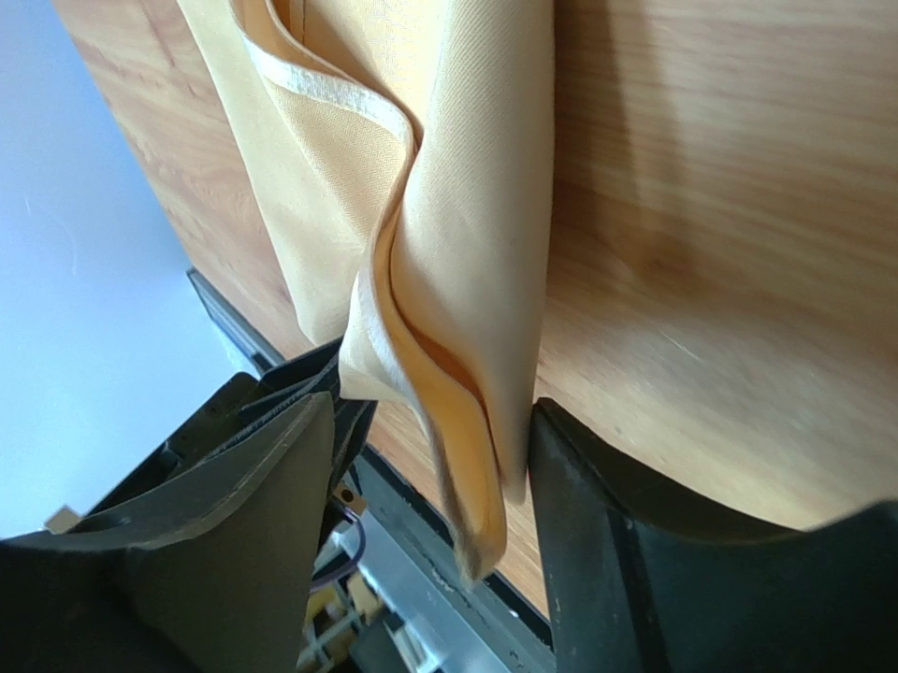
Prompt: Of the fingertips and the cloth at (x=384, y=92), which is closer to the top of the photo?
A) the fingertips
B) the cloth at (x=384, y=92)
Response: B)

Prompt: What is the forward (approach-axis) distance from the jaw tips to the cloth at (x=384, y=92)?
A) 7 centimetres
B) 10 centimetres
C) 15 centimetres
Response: A)

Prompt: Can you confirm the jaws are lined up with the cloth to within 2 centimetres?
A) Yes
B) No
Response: B)

